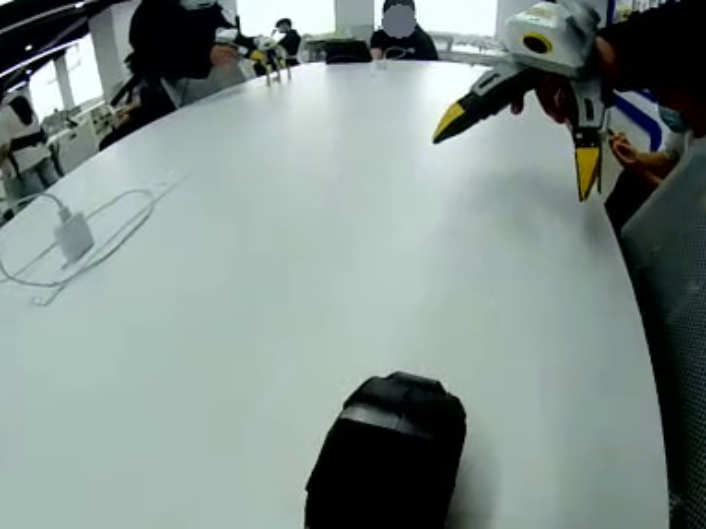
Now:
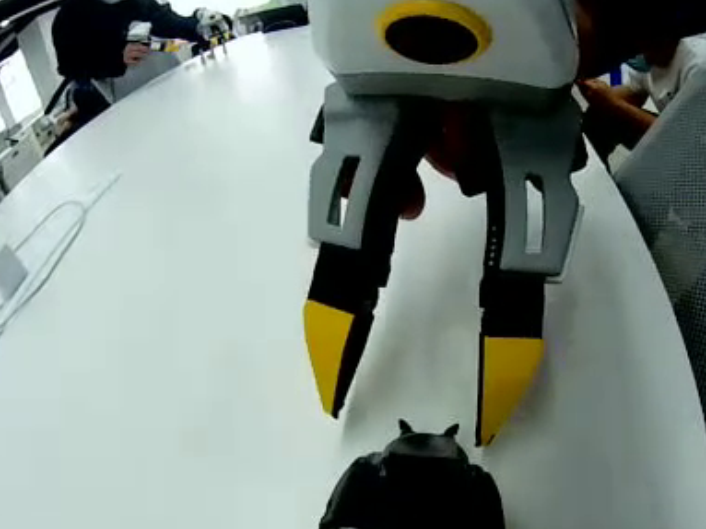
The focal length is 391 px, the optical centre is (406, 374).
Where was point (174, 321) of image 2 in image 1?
[234, 301]
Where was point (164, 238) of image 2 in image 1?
[230, 235]
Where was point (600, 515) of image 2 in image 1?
[559, 494]
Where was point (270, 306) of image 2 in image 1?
[316, 302]
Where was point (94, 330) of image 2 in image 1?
[160, 298]
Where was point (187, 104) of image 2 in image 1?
[254, 120]
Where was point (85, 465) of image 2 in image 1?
[136, 399]
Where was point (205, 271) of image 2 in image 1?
[265, 267]
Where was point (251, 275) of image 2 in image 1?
[304, 276]
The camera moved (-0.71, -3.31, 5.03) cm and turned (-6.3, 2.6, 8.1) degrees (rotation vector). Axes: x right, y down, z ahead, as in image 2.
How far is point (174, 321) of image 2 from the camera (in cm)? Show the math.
Same point in image 1: (234, 301)
Lens distortion: too large to triangulate
Depth by eye ≈ 21.9 cm
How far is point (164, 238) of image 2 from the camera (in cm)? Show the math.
Same point in image 1: (230, 235)
Lens distortion: too large to triangulate
Depth by eye ≈ 27.0 cm
